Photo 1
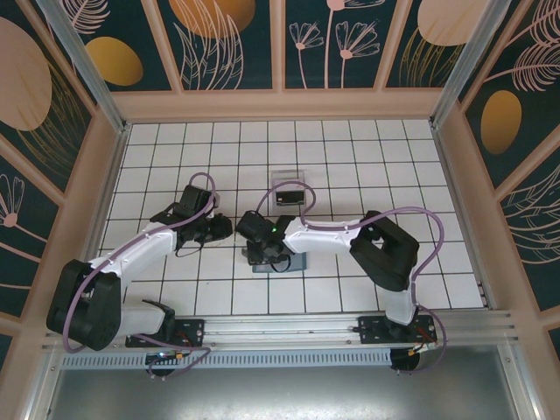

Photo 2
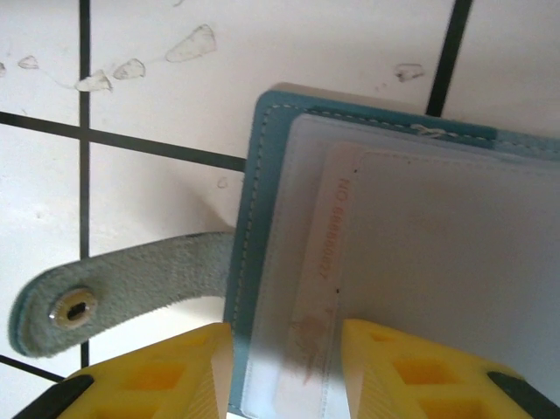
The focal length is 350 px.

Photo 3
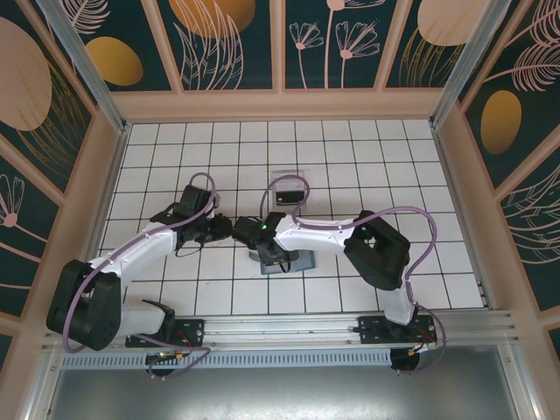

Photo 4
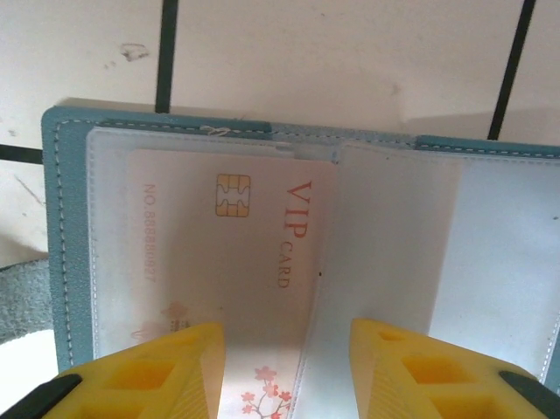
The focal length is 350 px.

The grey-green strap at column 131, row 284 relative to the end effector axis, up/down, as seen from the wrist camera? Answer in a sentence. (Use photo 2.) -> The up/down move of the end effector in its own frame that lines it up with the grey-green strap at column 131, row 284 is 1.8 cm up.
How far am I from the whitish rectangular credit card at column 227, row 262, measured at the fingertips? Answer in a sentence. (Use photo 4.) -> The whitish rectangular credit card at column 227, row 262 lies roughly 2.7 cm from the fingertips.
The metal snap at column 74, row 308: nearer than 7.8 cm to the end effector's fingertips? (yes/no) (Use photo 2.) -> Yes.
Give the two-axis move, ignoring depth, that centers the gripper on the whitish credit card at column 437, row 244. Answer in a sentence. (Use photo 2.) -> Aiming the tool tip at the whitish credit card at column 437, row 244 without moving forward requires 3.5 cm to the right and 2.9 cm up.
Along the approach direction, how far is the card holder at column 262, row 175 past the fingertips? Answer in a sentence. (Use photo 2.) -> The along-axis distance from the fingertips to the card holder at column 262, row 175 works out to 2.0 cm.
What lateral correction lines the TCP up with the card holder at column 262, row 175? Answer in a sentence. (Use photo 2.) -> The lateral shift required before the jaws line up with the card holder at column 262, row 175 is 0.7 cm to the left.
